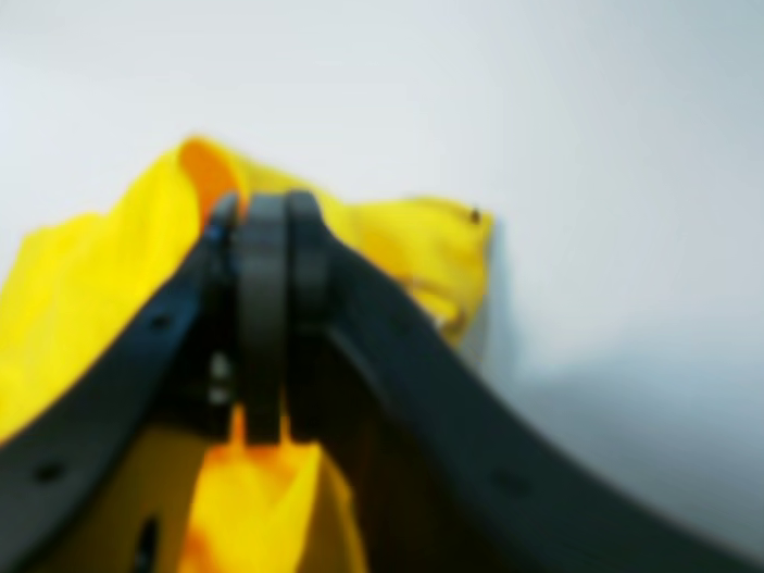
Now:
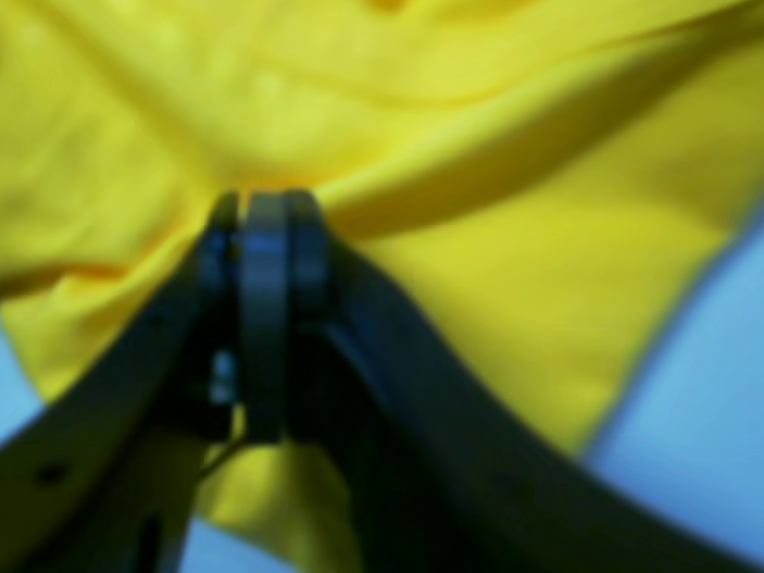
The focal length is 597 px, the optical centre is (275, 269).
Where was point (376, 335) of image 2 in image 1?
on the gripper
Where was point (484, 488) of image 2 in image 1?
on the gripper
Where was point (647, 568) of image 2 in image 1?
on the gripper
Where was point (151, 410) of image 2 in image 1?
on the gripper
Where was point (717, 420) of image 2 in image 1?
out of view
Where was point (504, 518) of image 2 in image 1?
on the gripper
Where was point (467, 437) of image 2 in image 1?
on the gripper
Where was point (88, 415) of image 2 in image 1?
on the gripper
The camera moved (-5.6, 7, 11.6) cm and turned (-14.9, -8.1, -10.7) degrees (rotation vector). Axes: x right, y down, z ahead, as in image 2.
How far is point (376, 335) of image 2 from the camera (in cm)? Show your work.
Match in image 1: it moves with the camera, so can't triangulate
Estimated depth ≈ 8.0 cm
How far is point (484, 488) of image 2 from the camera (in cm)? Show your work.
Match in image 1: it moves with the camera, so can't triangulate
Estimated depth ≈ 5.7 cm
